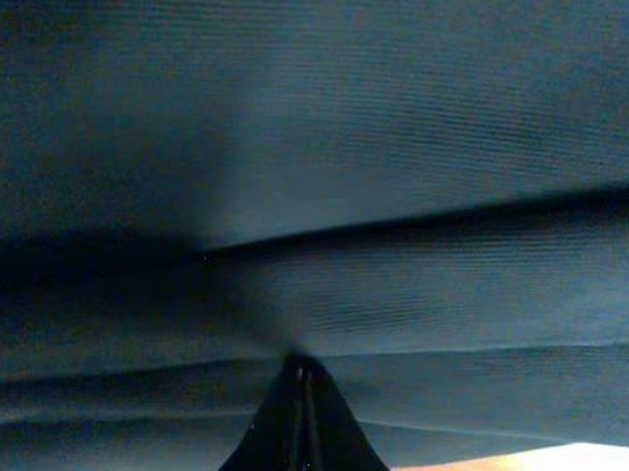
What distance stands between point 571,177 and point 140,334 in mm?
88

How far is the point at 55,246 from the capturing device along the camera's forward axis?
0.273ft

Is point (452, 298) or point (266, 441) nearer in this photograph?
point (266, 441)

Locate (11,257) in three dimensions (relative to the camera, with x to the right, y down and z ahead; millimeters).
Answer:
(-61, 4, 84)

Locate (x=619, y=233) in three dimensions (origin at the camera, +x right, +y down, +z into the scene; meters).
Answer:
(0.054, 0.000, 0.076)

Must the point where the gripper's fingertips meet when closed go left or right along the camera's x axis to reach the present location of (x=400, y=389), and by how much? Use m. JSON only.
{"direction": "right", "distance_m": 0.023}

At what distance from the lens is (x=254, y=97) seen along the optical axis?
0.067m

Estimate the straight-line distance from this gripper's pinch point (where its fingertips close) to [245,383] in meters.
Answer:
0.013

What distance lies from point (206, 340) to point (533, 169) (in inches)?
2.83

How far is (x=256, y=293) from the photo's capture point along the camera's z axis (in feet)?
0.278

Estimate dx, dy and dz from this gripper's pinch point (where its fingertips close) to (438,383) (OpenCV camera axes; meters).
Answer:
(0.031, 0.000, 0.004)

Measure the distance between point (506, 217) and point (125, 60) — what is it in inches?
2.72

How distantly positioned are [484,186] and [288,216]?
0.116 feet

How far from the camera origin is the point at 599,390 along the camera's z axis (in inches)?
3.90

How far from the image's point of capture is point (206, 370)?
0.097 m

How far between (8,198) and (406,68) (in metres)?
0.074

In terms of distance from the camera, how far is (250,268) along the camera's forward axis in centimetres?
8.2

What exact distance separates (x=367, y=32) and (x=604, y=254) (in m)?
0.058

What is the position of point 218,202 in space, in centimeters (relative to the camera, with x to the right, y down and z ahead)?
(-1.8, -0.6, 7.9)

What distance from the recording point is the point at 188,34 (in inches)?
2.39

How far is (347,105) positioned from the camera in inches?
2.68

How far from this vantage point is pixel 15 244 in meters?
0.082
